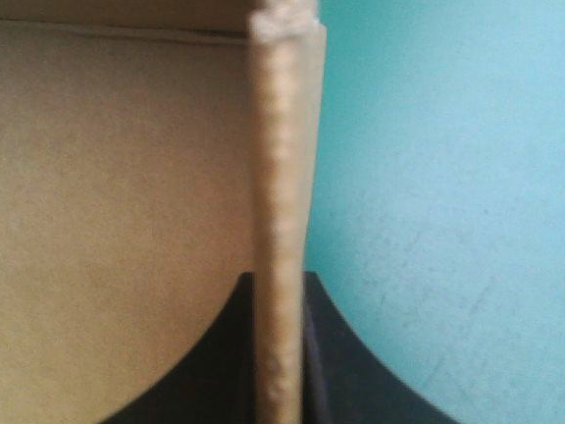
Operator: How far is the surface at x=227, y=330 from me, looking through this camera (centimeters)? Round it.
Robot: 9 cm from the camera.
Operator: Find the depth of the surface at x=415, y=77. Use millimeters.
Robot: The camera is 314 mm from the surface at x=415, y=77.
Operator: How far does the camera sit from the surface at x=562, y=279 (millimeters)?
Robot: About 277 mm.
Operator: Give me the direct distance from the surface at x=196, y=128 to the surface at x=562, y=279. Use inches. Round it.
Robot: It's about 9 in.
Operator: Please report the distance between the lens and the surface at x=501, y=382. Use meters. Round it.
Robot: Roughly 0.27 m.
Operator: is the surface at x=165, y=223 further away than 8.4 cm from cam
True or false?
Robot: true
